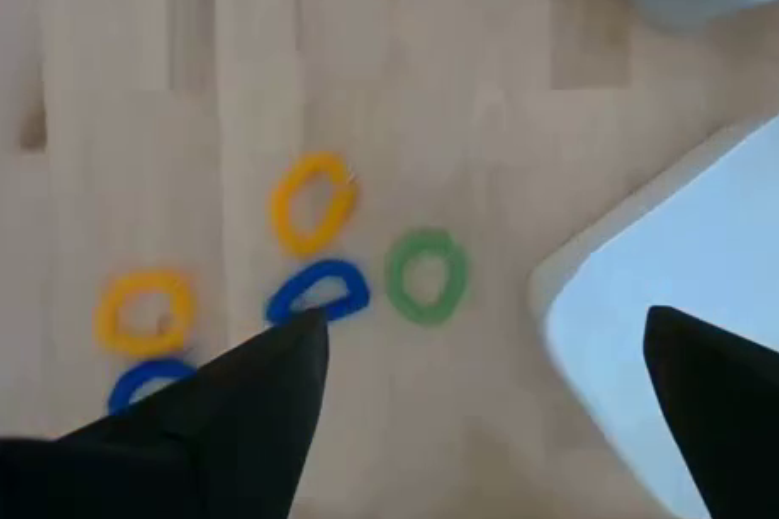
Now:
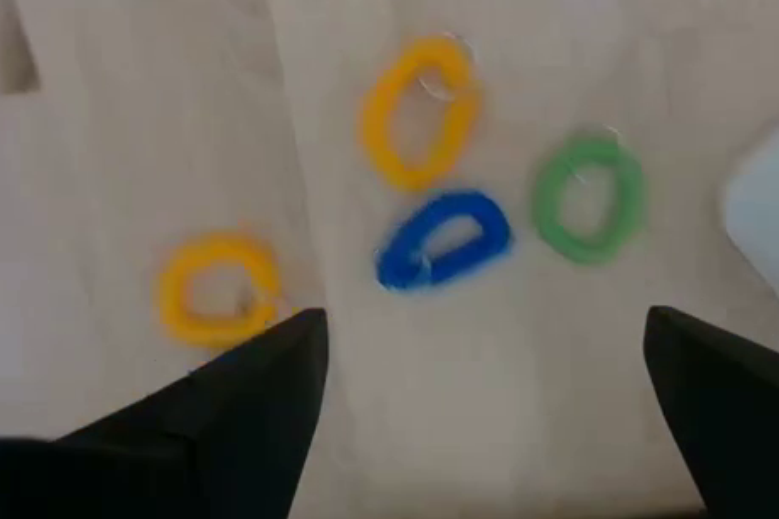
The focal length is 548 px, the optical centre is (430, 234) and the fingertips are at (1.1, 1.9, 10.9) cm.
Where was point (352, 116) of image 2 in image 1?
[263, 198]
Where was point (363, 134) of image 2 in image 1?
[269, 211]
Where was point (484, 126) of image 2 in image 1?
[357, 216]
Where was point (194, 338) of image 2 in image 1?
[121, 350]
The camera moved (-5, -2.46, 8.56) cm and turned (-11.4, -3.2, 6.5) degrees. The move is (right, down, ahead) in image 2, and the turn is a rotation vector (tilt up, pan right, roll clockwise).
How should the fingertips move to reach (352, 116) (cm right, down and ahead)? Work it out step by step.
In image 1: (263, 198)
Lens distortion: small
With the camera's turn undone = (263, 198) rotated by (11.4, 3.2, -6.5) degrees = (282, 105)
Disparity in x = 282 − 352 = -70 px
Pixels from centre = 282 − 430 = -148 px
Depth = (focal length × move right − pixels from centre × move ahead) ÷ disparity = (548 × (-5) − (-148) × 8.56) ÷ (-70) = (-2740 − (-1266.88)) ÷ (-70) = -1473.12 ÷ (-70) = 21.0 cm
Right of the camera = (x − centre x) × depth ÷ focal length = (352 − 430) × 21.0 ÷ 548 = -3.0 cm
Down from the camera = (y − centre y) × depth ÷ focal length = (116 − 234) × 21.0 ÷ 548 = -4.5 cm
From the fingertips = (right, down, depth) − fingertips = (-3.0, -4.5, 21.0) − (1.1, 1.9, 10.9) = (-4.1, -6.4, 10.1) cm
Between the fingers? no
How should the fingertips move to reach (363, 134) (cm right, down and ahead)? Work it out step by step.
In image 1: (269, 211)
Lens distortion: small
With the camera's turn undone = (269, 211) rotated by (11.4, 3.2, -6.5) degrees = (290, 118)
Disparity in x = 290 − 363 = -73 px
Pixels from centre = 290 − 430 = -140 px
Depth = (focal length × move right − pixels from centre × move ahead) ÷ disparity = (548 × (-5) − (-140) × 8.56) ÷ (-73) = (-2740 − (-1198.4)) ÷ (-73) = -1541.6 ÷ (-73) = 21.1 cm
Right of the camera = (x − centre x) × depth ÷ focal length = (363 − 430) × 21.1 ÷ 548 = -2.6 cm
Down from the camera = (y − centre y) × depth ÷ focal length = (134 − 234) × 21.1 ÷ 548 = -3.9 cm
From the fingertips = (right, down, depth) − fingertips = (-2.6, -3.9, 21.1) − (1.1, 1.9, 10.9) = (-3.7, -5.8, 10.2) cm
Between the fingers? no
